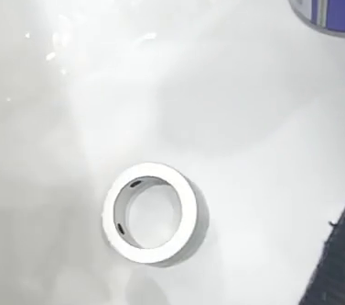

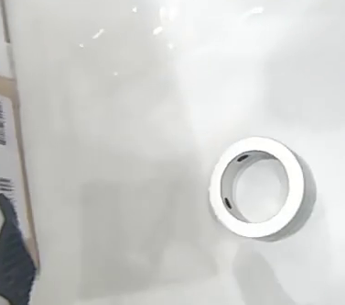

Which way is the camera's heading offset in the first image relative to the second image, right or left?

right

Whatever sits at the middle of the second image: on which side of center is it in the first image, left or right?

left

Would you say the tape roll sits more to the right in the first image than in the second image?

no

